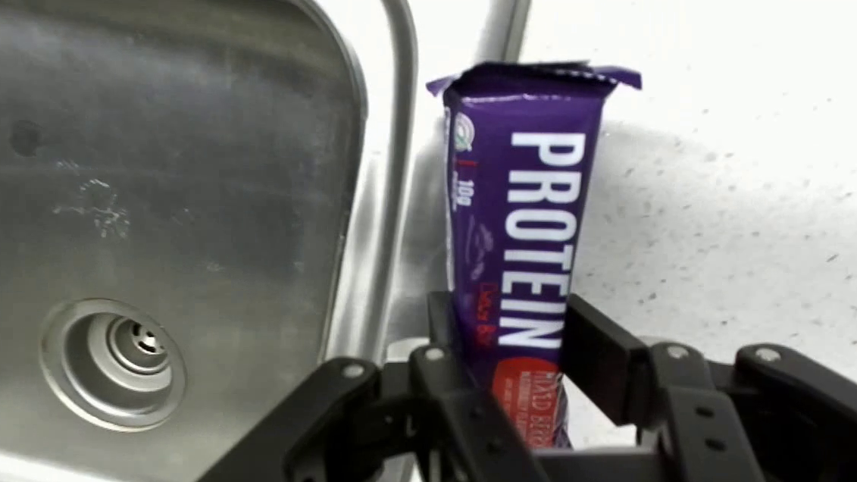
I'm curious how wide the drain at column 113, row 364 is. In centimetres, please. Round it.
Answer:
11 centimeters
